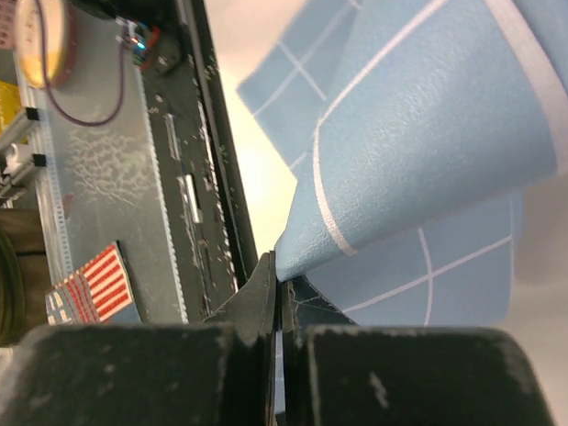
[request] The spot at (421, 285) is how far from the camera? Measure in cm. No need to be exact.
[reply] 33
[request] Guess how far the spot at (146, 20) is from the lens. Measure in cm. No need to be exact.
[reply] 51
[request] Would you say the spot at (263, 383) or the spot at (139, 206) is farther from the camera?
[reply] spot at (139, 206)
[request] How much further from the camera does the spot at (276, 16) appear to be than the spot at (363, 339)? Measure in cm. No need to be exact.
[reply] 38
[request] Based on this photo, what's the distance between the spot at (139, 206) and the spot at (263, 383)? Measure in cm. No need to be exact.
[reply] 59
